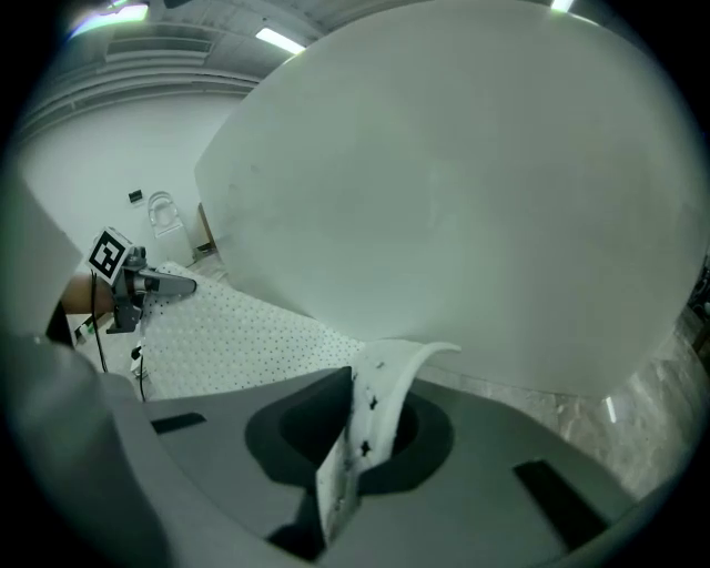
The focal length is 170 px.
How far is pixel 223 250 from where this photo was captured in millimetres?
625

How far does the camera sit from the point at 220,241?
23.72 inches
